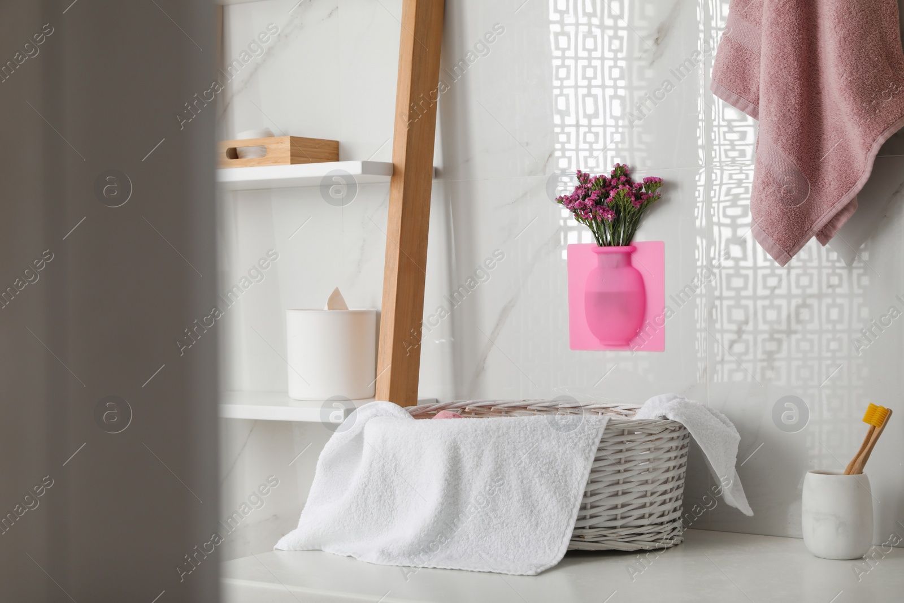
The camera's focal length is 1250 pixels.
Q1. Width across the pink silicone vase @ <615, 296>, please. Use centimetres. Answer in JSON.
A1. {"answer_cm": 8.2}

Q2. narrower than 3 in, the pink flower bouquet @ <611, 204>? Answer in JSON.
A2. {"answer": false}

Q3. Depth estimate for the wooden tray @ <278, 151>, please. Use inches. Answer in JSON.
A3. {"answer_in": 69.6}

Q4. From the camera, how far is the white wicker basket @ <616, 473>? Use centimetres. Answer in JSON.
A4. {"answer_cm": 143.0}

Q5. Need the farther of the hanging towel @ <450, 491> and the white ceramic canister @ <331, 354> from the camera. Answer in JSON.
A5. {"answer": "white ceramic canister"}

